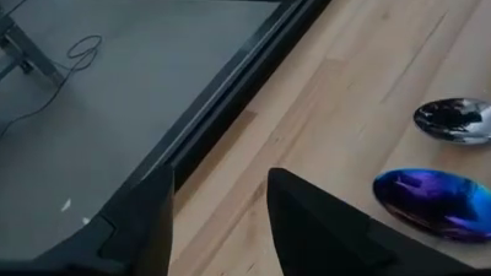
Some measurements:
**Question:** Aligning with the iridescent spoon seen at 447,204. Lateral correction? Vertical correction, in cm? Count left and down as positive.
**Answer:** [-12, 5]

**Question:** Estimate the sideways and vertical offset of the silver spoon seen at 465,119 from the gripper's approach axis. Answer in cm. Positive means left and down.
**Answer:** [-16, 3]

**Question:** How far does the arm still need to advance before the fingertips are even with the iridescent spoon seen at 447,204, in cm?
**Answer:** 8

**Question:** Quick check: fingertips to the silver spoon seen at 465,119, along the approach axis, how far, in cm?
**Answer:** 14

